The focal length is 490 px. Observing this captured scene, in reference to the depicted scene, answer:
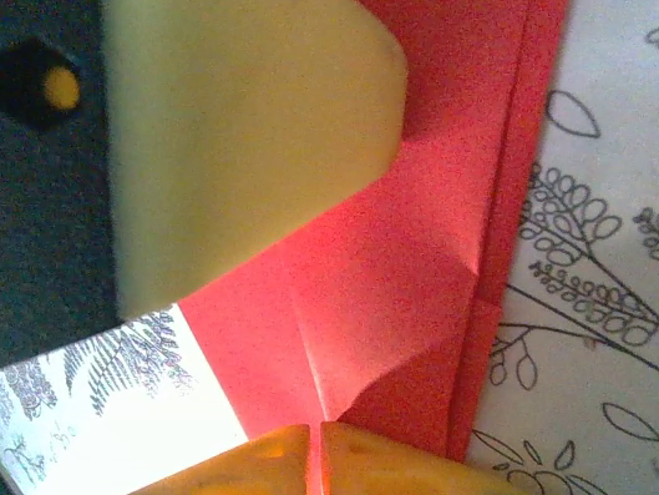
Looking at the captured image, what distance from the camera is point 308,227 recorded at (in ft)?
0.27

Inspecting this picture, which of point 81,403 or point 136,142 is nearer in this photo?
point 136,142

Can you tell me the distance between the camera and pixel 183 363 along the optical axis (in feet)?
0.40

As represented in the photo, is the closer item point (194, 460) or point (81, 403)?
point (194, 460)

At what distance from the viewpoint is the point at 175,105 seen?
0.04m

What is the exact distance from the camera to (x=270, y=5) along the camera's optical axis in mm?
41

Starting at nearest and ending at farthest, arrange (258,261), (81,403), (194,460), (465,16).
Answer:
(465,16)
(258,261)
(194,460)
(81,403)

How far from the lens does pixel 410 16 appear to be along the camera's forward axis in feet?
0.20

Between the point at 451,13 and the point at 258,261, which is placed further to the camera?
the point at 258,261

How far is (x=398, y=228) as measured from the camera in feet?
0.23

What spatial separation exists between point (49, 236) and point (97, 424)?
16.4 cm

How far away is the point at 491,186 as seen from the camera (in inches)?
2.42

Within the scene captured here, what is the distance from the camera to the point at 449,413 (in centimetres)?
7.3

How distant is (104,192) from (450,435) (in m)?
0.06

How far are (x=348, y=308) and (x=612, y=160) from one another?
4.3 centimetres

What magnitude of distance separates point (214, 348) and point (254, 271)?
0.03 meters

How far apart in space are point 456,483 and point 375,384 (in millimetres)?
19

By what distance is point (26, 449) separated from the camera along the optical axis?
25.0 centimetres

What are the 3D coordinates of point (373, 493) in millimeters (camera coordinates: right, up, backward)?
(6, -36, -69)

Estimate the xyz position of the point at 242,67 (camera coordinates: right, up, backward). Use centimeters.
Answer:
(-0.7, 1.5, -4.0)

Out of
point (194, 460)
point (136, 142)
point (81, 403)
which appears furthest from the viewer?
point (81, 403)

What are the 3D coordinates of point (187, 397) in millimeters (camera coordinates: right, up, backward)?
(-37, -39, -125)
